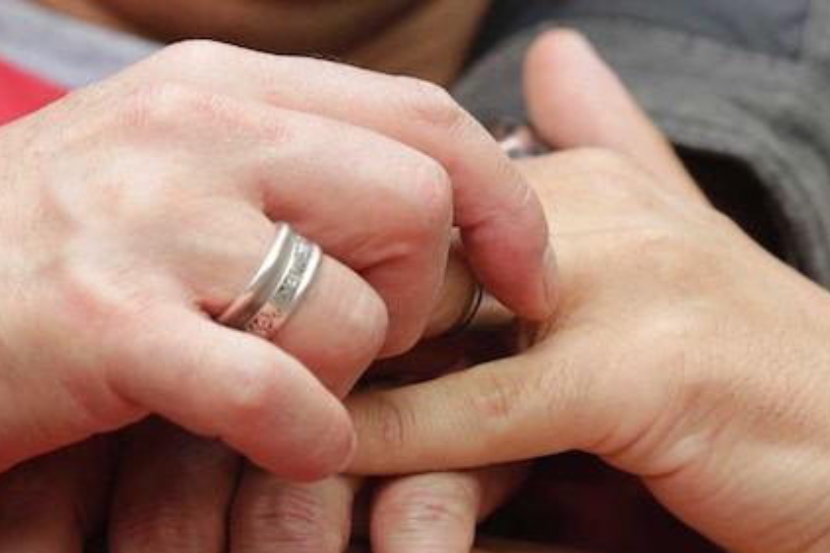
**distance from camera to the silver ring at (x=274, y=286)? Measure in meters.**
~0.429 m

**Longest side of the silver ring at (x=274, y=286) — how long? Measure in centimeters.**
~2.0 cm

